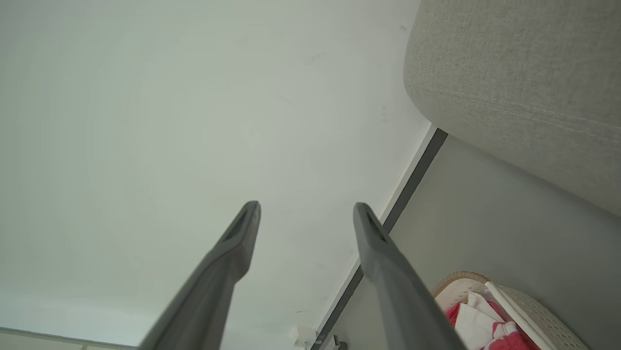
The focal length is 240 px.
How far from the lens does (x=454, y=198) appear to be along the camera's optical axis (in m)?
0.615

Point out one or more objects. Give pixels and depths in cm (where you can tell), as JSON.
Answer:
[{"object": "basket", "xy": [538, 313]}, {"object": "seat", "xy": [524, 73], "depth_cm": 17.3}, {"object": "clothing", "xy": [504, 338], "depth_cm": 31.1}]

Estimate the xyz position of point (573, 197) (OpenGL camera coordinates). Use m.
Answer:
(0.445, -0.007, -0.376)

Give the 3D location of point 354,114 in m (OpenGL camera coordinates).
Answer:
(0.118, 0.210, -0.628)

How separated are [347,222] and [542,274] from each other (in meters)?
0.497

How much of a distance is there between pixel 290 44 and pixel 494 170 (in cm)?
54.3

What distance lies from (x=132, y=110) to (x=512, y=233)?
0.885m

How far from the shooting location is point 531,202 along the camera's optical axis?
438 millimetres

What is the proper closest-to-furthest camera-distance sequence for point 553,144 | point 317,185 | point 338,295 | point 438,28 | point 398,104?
point 553,144 < point 438,28 < point 398,104 < point 317,185 < point 338,295

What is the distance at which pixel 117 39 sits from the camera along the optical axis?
487mm

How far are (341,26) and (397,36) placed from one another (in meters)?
0.135

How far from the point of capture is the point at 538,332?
0.268 m

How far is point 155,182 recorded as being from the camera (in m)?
0.657

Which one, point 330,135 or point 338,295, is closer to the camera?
point 330,135

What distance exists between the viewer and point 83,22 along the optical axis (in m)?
0.461

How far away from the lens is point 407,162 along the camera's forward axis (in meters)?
0.716

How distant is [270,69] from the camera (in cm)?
55.4

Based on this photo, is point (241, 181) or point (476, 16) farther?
point (241, 181)
